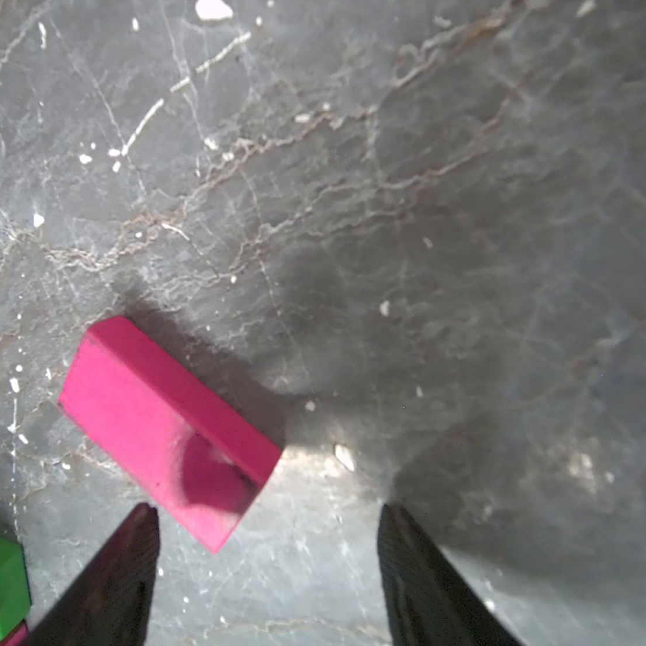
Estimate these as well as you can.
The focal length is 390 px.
- length the pink block @ (168, 429) please
Answer in centimeters.
- 5.7 cm.
- Hey, how wide's the pink block @ (168, 429), in centimeters?
- 2.9 cm.
